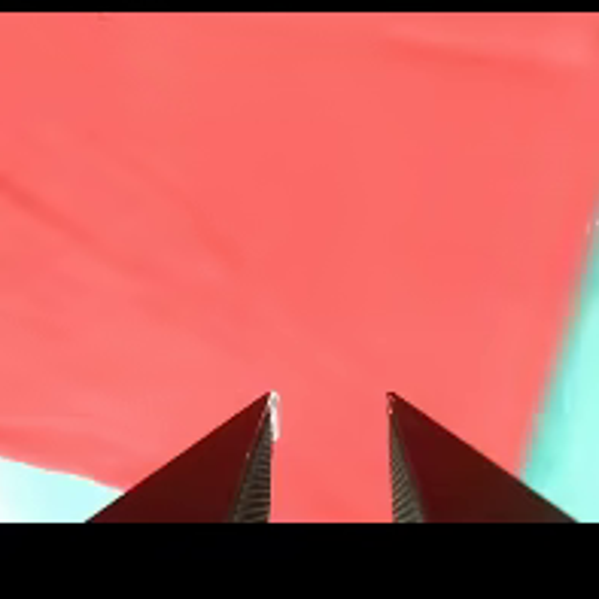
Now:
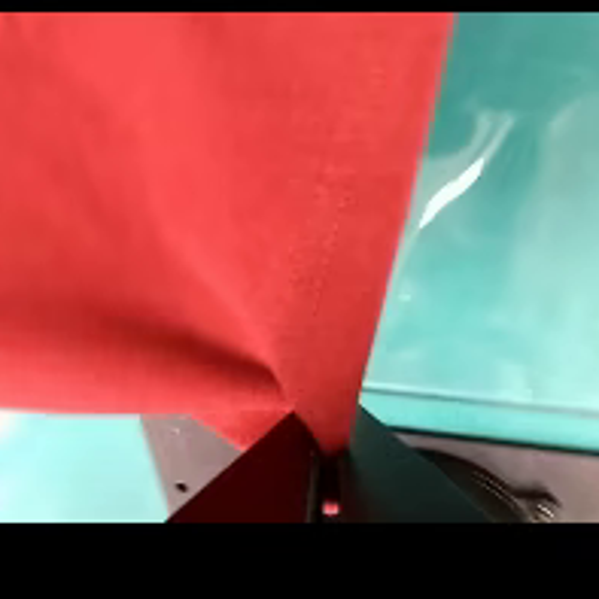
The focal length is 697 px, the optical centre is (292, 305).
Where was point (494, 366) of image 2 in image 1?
out of view
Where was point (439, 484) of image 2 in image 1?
on the gripper
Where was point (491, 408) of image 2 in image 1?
out of view
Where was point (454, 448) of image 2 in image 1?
out of view
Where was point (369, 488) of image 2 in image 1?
on the gripper
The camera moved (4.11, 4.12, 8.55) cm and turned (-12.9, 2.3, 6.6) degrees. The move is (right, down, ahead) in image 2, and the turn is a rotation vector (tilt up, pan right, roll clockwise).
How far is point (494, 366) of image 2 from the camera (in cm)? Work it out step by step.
Same point in image 1: out of view, so can't triangulate
Estimated depth ≈ 28.7 cm
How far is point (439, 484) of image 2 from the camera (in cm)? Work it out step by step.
Same point in image 1: it moves with the camera, so can't triangulate
Estimated depth ≈ 11.7 cm
